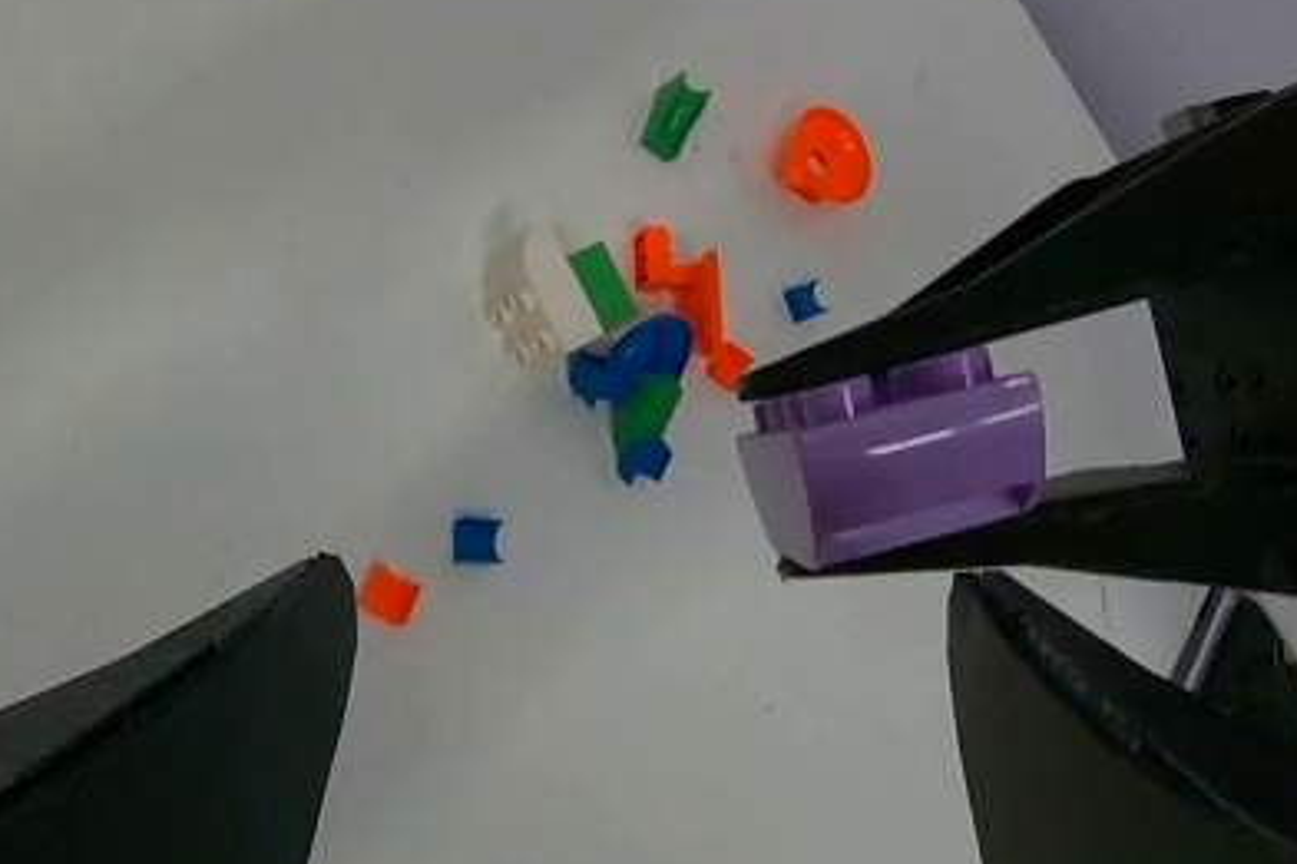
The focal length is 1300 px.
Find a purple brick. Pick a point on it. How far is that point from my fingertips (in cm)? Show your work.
Where the fingertips would meet: pixel (645, 589), depth ~ 14.9 cm
Purple brick: pixel (904, 461), depth ~ 16.4 cm
Forward = object depth - fingertip depth = 16.4 - 14.9 = 1.5 cm
Right of the fingertips ~ 3.2 cm
Down from the fingertips ~ -1.4 cm
Straight-line distance = sqrt(forward**2 + right**2 + down**2) = sqrt(1.5**2 + 3.2**2 + (-1.4)**2) = 3.8 cm
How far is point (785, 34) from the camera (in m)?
0.621
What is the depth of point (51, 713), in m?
0.096
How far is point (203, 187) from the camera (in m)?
0.430
